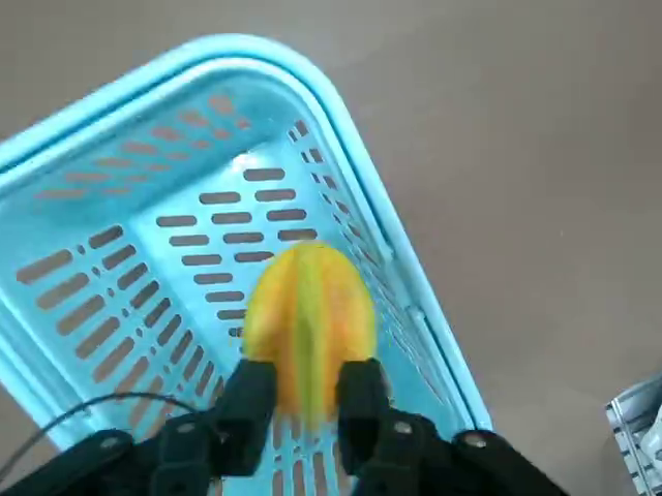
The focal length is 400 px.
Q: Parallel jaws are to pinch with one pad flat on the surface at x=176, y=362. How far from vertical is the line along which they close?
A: approximately 84 degrees
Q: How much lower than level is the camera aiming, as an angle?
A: approximately 75 degrees
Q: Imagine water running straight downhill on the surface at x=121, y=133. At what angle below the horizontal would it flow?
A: approximately 78 degrees
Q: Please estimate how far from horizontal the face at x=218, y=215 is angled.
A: approximately 1 degree
